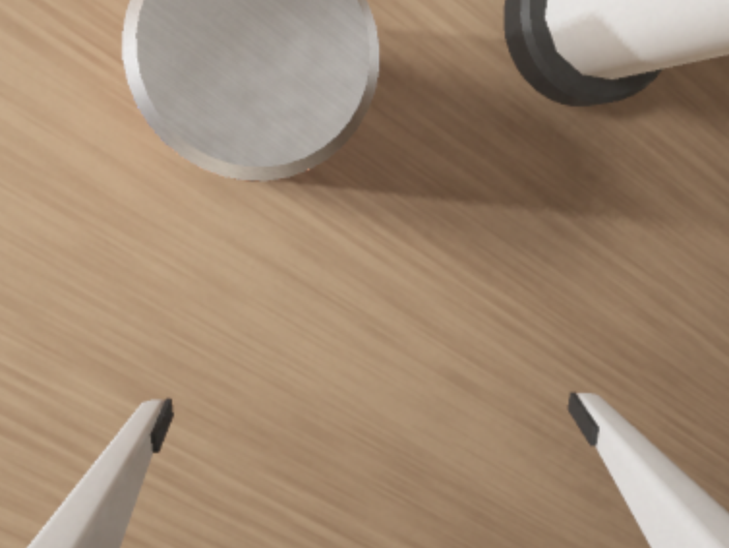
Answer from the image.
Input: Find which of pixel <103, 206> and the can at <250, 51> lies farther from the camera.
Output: Pixel <103, 206>
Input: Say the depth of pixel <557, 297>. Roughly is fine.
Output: 320 millimeters
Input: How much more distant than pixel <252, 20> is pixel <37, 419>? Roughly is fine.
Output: 110 millimeters
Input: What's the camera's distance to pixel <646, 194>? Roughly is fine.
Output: 323 millimeters
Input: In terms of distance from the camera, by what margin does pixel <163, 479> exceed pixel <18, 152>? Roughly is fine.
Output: 44 millimeters
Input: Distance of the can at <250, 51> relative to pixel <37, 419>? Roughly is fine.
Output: 206 millimeters
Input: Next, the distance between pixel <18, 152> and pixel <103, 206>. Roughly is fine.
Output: 42 millimeters
